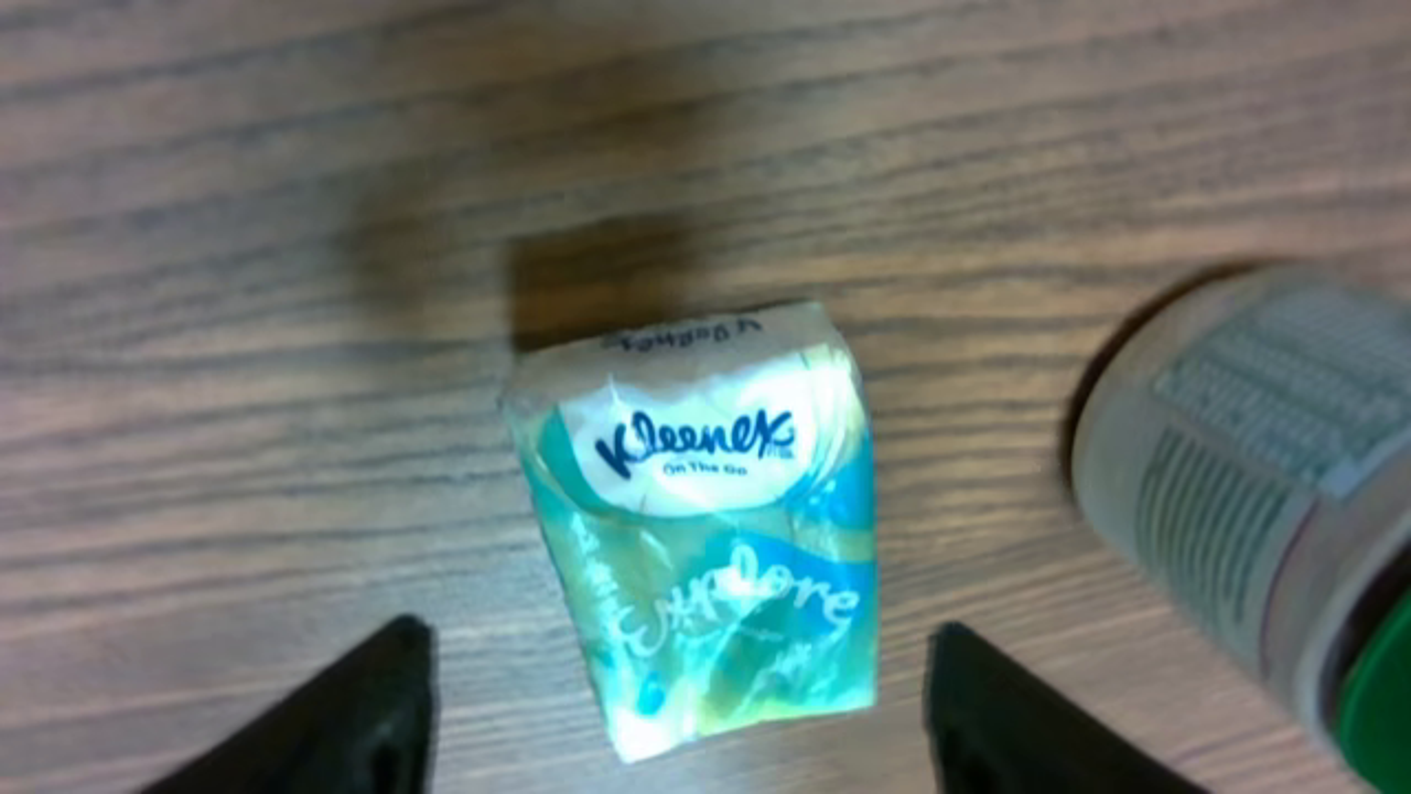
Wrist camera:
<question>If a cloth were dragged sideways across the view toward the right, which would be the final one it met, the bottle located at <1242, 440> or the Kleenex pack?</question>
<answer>the bottle</answer>
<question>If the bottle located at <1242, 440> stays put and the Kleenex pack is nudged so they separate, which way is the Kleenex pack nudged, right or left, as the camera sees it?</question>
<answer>left</answer>
